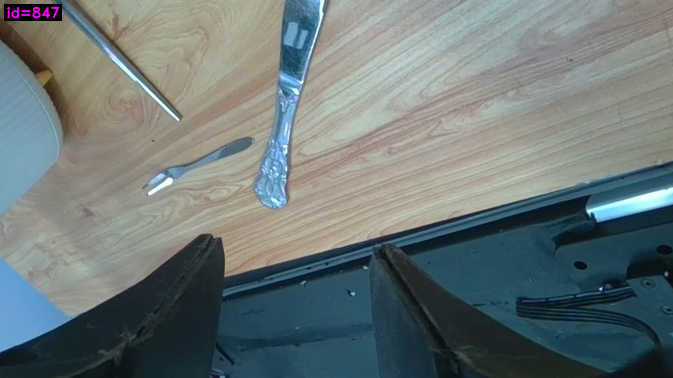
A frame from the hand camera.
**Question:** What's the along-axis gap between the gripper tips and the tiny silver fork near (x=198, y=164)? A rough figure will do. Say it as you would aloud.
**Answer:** nineteen centimetres

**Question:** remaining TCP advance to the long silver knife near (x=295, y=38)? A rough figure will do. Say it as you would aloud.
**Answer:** sixteen centimetres

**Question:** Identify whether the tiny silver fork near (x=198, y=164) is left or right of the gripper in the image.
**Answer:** left

